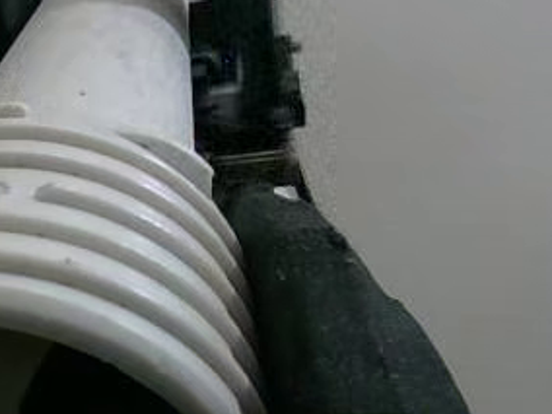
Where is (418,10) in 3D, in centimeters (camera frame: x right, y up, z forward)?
(13.1, 18.3, 75.2)

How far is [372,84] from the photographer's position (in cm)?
75.9

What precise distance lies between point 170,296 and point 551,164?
2.376ft

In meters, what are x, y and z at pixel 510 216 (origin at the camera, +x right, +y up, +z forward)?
(0.205, -0.007, 0.745)

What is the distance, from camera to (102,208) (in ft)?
0.214

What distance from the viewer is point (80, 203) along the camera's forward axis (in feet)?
0.213

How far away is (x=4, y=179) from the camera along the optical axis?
2.58 inches

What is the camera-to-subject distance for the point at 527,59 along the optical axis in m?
0.746

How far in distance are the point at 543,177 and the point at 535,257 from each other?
2.79 inches

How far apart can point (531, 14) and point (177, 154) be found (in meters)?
0.720

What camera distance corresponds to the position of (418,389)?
6.6 centimetres

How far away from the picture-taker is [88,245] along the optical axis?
61mm

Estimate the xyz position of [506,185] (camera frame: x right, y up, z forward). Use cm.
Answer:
(20.3, 2.0, 74.5)

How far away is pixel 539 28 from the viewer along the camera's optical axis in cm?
74.5

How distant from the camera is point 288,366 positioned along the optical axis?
6.7cm

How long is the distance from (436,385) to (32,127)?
0.137ft
